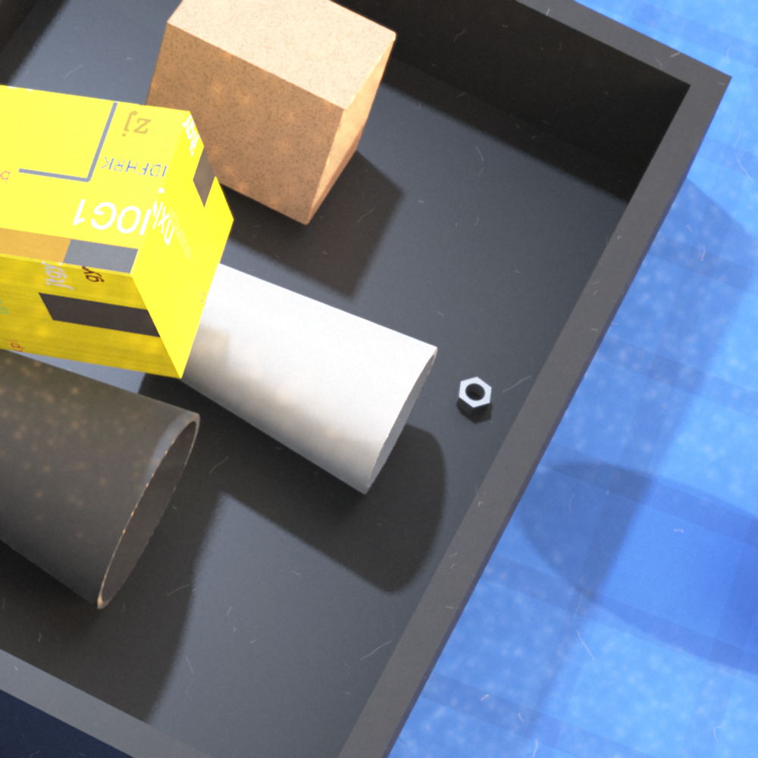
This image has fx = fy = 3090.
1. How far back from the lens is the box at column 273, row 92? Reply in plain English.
Somewhere near 1.26 m.
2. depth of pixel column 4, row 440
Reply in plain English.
The depth is 1.15 m.
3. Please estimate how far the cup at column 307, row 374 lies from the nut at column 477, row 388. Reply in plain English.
That's roughly 0.10 m.
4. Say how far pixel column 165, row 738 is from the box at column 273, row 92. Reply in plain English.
Straight line: 0.29 m.
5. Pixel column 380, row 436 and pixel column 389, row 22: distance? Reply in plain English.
roughly 0.23 m
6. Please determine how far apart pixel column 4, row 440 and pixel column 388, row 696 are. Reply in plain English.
About 0.17 m, straight-line.
